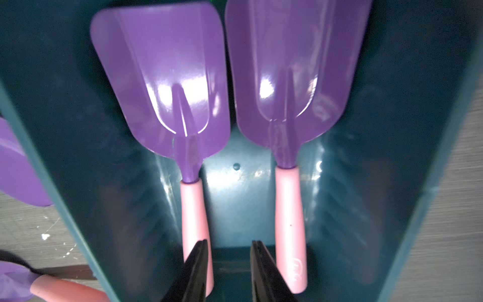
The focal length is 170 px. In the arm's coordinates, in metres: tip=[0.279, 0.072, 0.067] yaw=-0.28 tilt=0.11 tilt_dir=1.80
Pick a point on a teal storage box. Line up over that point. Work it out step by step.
Teal storage box: pixel (359, 185)
Going straight down, the gripper lands at: (237, 189)
Offset right in the picture ≈ 0.082 m
Offset up in the picture ≈ 0.023 m
Picture right, in the arm's axes = (cos(yaw), sin(yaw)) = (cos(-0.28), sin(-0.28)) = (0.961, -0.276)
Picture up, in the arm's axes = (-sin(yaw), cos(yaw)) = (0.276, 0.961)
Move = offset right × picture right + offset up × picture up = 0.082 × (0.961, -0.276) + 0.023 × (0.276, 0.961) = (0.085, -0.001) m
Goal = tip + move = (0.279, 0.072) + (0.085, -0.001) = (0.364, 0.071) m
Distance to move = √(0.085² + (-0.001)²) = 0.085 m
Lined up to begin with (within 0.02 m)? 0.085 ≥ 0.02, so no
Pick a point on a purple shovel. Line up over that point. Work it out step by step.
Purple shovel: pixel (294, 42)
Going straight down, the gripper lands at: (237, 189)
Offset right in the picture ≈ 0.029 m
Offset up in the picture ≈ 0.100 m
Picture right, in the arm's axes = (cos(yaw), sin(yaw)) = (cos(-0.28), sin(-0.28)) = (0.961, -0.276)
Picture up, in the arm's axes = (-sin(yaw), cos(yaw)) = (0.276, 0.961)
Move = offset right × picture right + offset up × picture up = 0.029 × (0.961, -0.276) + 0.100 × (0.276, 0.961) = (0.055, 0.088) m
Goal = tip + move = (0.279, 0.072) + (0.055, 0.088) = (0.334, 0.160) m
Distance to move = √(0.055² + 0.088²) = 0.104 m
Lined up to begin with (within 0.02 m)? 0.104 ≥ 0.02, so no
